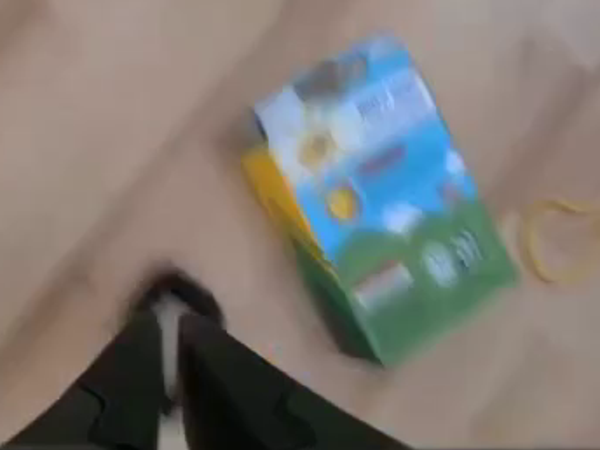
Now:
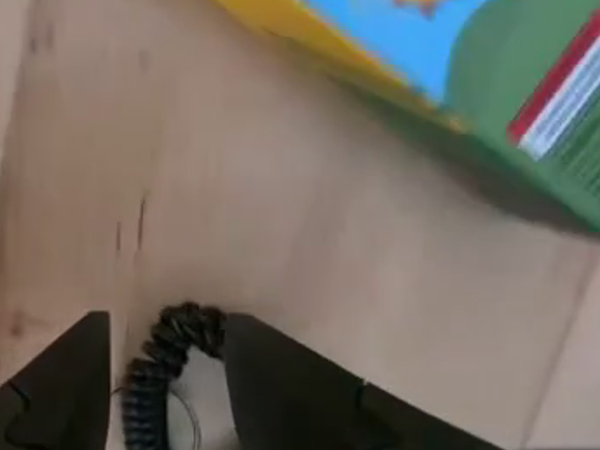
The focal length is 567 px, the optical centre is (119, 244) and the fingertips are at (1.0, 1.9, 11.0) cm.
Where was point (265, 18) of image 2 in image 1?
[272, 194]
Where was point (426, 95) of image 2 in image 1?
[326, 254]
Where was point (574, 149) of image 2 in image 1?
[376, 314]
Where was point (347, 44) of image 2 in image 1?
[303, 218]
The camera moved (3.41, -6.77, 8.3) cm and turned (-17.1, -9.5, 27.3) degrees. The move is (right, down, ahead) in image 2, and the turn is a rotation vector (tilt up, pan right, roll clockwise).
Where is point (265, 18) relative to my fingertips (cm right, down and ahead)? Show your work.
Match in image 1: (272, 194)
Lens distortion: small
With the camera's turn undone = (272, 194) rotated by (17.1, 9.5, -27.3) degrees = (305, -92)
Shift in y = -92 - 18 = -110 px
Pixels from centre = -92 - 244 = -336 px
Depth = (focal length · move down - pixels from centre · move ahead) / shift = (567 · (-6.77) - (-336) · 8.3) / (-110) = (-3838.59 - (-2788.8)) / (-110) = -1049.79 / (-110) = 9.5 cm
Right of the camera = (x - centre x) · depth / focal length = (265 - 119) · 9.5 / 567 = 2.4 cm
Down from the camera = (y - centre y) · depth / focal length = (18 - 244) · 9.5 / 567 = -3.8 cm
From the fingertips = (right, down, depth) - fingertips = (2.4, -3.8, 9.5) - (1.0, 1.9, 11.0) = (1.4, -5.7, -1.5) cm
Would closing now pinch that exact spot? no
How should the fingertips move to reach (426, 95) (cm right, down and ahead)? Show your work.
Match in image 1: (326, 254)
Lens distortion: small
With the camera's turn undone = (326, 254) rotated by (17.1, 9.5, -27.3) degrees = (391, -58)
Shift in y = -58 - 95 = -153 px
Pixels from centre = -58 - 244 = -302 px
Depth = (focal length · move down - pixels from centre · move ahead) / shift = (567 · (-6.77) - (-302) · 8.3) / (-153) = (-3838.59 - (-2506.6)) / (-153) = -1331.99 / (-153) = 8.7 cm
Right of the camera = (x - centre x) · depth / focal length = (426 - 119) · 8.7 / 567 = 4.7 cm
Down from the camera = (y - centre y) · depth / focal length = (95 - 244) · 8.7 / 567 = -2.3 cm
From the fingertips = (right, down, depth) - fingertips = (4.7, -2.3, 8.7) - (1.0, 1.9, 11.0) = (3.7, -4.2, -2.3) cm
Would closing now pinch that exact spot? no
